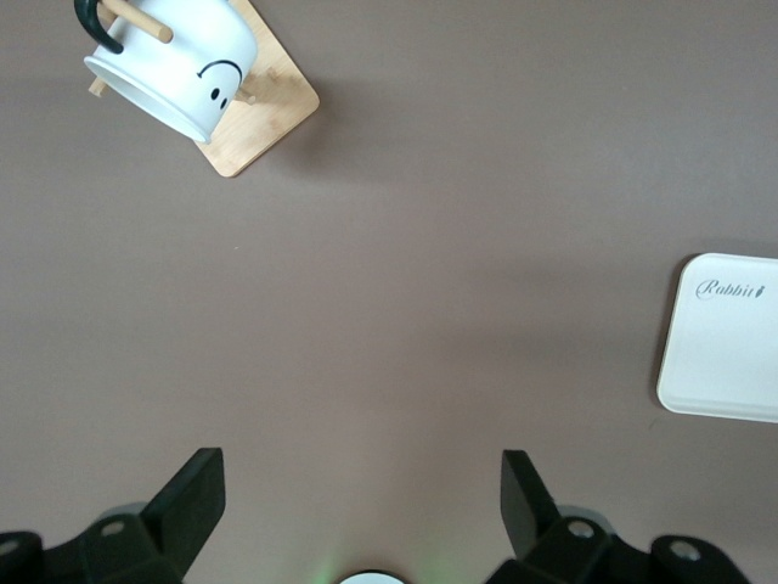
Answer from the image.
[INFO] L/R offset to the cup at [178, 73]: left by 136 millimetres
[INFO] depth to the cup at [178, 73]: 318 millimetres
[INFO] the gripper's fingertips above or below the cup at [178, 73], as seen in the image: below
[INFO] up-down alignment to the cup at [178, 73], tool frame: up by 200 millimetres
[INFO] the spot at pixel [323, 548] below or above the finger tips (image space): below
